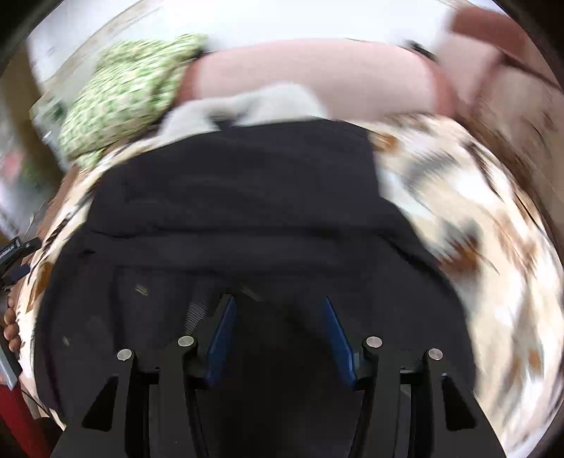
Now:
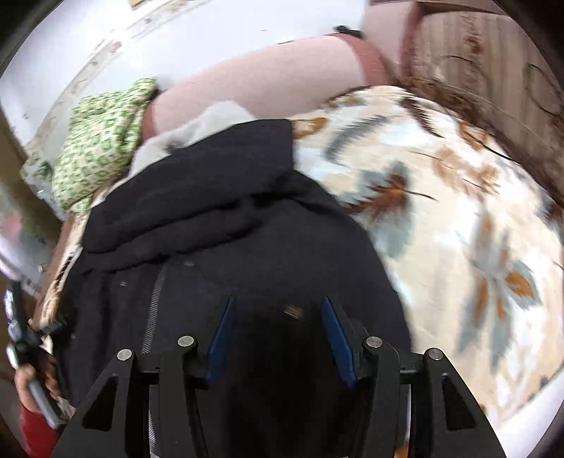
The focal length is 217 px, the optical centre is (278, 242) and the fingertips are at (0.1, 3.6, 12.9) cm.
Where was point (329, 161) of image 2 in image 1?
[410, 195]
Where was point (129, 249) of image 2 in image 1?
[156, 246]
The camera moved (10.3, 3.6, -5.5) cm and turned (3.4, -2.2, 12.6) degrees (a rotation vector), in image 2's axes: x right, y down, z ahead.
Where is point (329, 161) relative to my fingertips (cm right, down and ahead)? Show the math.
In image 1: (410, 195)
Lens distortion: too large to triangulate
Estimated depth ≈ 31.2 cm
Right of the camera ≈ 7.8 cm
Down from the camera ≈ -12.6 cm
From the fingertips = (right, down, depth) − fingertips = (7.8, -12.6, 31.2) − (0.1, 3.6, 12.9) = (7.7, -16.2, 18.3) cm
Between the fingers? no
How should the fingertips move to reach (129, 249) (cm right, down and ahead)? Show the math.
In image 1: (156, 246)
Lens distortion: too large to triangulate
Estimated depth ≈ 26.9 cm
Right of the camera ≈ -22.3 cm
Down from the camera ≈ 1.0 cm
From the fingertips = (right, down, depth) − fingertips = (-22.3, 1.0, 26.9) − (0.1, 3.6, 12.9) = (-22.4, -2.6, 14.0) cm
Between the fingers? no
